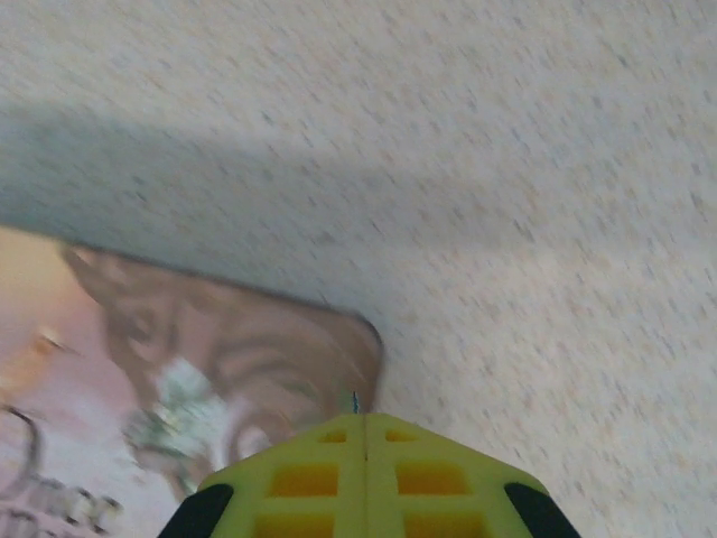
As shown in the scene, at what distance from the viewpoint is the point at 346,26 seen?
24.3 cm

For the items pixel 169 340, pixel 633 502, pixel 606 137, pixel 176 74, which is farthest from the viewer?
pixel 176 74

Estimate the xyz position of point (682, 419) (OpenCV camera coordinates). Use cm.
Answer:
(14.9, 6.7, 20.0)

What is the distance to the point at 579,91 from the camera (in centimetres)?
22.7

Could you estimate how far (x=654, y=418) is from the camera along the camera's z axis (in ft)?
0.660

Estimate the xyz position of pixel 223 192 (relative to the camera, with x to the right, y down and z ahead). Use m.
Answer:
(-0.073, -0.043, 0.233)

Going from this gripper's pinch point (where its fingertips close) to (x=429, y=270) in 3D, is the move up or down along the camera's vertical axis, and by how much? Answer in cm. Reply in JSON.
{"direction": "up", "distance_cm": 3.6}

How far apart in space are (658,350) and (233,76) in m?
0.260

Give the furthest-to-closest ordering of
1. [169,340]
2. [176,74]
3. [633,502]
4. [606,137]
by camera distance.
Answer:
1. [176,74]
2. [606,137]
3. [633,502]
4. [169,340]

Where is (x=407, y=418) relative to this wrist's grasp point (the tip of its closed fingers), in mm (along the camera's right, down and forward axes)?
(21, 35, 116)

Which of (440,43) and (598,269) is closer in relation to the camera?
(598,269)

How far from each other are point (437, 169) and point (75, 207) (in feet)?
0.646

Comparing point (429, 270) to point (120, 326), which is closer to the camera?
point (120, 326)

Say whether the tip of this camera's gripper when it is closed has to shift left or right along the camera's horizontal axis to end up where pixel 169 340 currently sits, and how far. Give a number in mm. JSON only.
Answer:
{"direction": "left", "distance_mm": 61}

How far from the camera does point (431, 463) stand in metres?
0.071

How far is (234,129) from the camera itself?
0.782 ft

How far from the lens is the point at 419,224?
0.732 ft

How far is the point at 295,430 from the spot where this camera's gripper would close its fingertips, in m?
0.044

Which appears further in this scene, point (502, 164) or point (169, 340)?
point (502, 164)

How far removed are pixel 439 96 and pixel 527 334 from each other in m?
0.131

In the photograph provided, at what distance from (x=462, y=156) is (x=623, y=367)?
0.423 ft

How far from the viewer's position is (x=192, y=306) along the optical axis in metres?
0.137

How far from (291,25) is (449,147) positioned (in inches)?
4.50

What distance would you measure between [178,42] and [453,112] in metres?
0.162

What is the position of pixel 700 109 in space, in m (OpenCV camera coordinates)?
(0.174, -0.084, 0.221)

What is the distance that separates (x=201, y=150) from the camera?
0.238 m

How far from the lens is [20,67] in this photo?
0.254 m
